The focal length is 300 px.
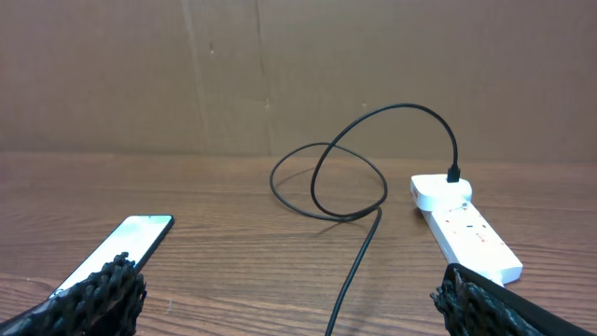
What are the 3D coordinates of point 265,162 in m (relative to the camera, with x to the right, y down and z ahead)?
(-0.063, -0.008, 0.628)

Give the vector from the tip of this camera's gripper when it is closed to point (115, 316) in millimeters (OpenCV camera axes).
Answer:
(-48, 6, -14)

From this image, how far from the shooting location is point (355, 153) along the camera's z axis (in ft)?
2.024

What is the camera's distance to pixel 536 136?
551 millimetres

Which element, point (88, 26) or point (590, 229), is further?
point (88, 26)

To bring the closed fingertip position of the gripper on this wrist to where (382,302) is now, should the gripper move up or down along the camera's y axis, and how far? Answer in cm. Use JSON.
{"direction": "down", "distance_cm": 10.2}

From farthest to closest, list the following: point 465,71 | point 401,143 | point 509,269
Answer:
1. point 401,143
2. point 465,71
3. point 509,269

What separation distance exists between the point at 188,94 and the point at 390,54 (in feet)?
1.339

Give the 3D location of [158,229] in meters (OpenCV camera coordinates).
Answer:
(-0.192, 0.087, 0.421)

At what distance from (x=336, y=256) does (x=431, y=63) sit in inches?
15.12

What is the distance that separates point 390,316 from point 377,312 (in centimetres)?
1.2

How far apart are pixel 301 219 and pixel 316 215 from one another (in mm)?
23

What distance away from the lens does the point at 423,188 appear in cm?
40.1

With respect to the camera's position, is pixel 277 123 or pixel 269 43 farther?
pixel 277 123

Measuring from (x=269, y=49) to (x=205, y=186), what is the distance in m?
0.279

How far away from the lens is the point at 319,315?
0.965 feet

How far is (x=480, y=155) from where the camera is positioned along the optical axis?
584 mm

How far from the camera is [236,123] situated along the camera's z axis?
25.35 inches

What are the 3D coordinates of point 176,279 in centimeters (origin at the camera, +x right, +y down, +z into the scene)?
(-13.7, 13.0, 34.6)

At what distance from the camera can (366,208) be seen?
44.7 centimetres

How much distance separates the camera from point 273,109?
0.616 m

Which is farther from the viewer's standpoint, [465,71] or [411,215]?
[465,71]

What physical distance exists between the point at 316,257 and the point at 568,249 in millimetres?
298

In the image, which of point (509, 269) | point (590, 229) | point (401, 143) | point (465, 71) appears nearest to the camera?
point (509, 269)

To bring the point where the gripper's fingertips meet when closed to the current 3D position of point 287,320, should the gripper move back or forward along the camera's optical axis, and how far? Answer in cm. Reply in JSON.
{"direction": "forward", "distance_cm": 19.6}

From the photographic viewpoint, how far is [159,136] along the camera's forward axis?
694mm

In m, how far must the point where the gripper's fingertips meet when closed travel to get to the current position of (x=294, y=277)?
0.261
